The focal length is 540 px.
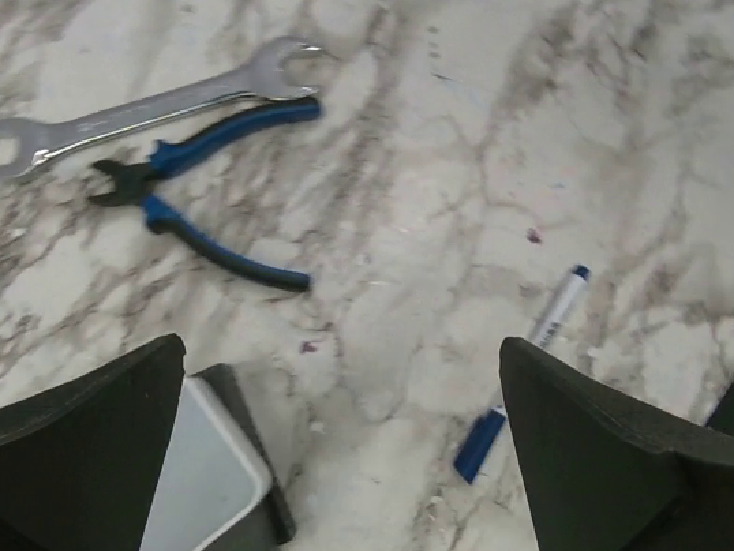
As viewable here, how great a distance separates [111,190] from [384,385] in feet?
0.685

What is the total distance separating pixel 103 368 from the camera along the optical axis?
11.7 cm

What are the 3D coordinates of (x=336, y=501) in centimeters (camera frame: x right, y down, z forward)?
(-1.7, 12.6, 29.7)

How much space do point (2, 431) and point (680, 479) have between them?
9.6cm

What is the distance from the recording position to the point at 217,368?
0.276 m

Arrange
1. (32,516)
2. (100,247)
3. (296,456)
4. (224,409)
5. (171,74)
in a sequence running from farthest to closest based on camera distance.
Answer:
(171,74)
(100,247)
(296,456)
(224,409)
(32,516)

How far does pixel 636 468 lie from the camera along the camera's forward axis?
2.97 inches

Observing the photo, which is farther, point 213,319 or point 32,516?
point 213,319

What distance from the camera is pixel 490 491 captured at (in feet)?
0.976

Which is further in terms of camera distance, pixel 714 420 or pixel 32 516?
pixel 714 420

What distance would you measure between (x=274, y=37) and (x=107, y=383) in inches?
12.26

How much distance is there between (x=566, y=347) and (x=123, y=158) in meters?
0.299

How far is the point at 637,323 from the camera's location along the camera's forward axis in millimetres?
317

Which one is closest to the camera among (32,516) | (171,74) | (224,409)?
(32,516)

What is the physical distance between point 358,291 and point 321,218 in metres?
0.051

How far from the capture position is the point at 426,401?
0.308 metres

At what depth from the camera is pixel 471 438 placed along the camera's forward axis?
301 millimetres

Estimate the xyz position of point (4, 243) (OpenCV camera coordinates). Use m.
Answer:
(-0.226, -0.020, 0.330)

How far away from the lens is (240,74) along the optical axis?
34.7 cm

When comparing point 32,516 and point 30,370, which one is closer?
point 32,516

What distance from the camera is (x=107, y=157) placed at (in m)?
0.341

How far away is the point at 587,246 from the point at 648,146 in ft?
0.261

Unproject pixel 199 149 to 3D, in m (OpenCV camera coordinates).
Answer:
(-0.102, -0.077, 0.328)
